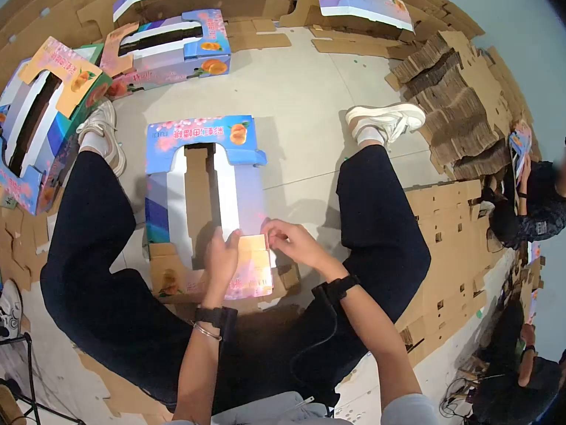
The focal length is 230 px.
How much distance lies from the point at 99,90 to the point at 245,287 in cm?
56.5

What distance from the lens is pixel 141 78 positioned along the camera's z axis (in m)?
0.456

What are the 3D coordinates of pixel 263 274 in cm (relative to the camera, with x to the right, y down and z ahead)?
(-4.0, 12.8, 45.4)

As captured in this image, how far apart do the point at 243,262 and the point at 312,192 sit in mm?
277

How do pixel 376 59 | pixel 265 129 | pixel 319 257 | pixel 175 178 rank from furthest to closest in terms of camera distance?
pixel 376 59, pixel 265 129, pixel 175 178, pixel 319 257

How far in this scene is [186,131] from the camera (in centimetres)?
44.4

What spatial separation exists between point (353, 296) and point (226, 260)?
9.06 inches

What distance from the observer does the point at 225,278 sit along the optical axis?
37.8cm

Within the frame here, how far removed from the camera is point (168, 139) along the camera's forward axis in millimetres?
430

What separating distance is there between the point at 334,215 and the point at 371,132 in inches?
10.17

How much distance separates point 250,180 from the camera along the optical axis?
1.552 feet

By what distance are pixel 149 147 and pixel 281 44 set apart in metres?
0.597

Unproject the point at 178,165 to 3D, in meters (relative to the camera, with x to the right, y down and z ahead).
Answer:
(-0.221, -0.098, 0.436)

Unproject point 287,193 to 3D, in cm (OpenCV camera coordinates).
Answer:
(1.2, -4.9, 59.6)

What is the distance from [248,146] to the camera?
473mm

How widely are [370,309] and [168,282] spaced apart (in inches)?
15.02

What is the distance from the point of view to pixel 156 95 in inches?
20.75

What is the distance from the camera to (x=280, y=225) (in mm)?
441

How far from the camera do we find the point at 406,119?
0.548 meters

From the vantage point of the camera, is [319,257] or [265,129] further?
[265,129]

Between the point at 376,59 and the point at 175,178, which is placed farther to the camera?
the point at 376,59

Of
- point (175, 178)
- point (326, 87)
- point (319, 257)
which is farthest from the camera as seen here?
point (326, 87)
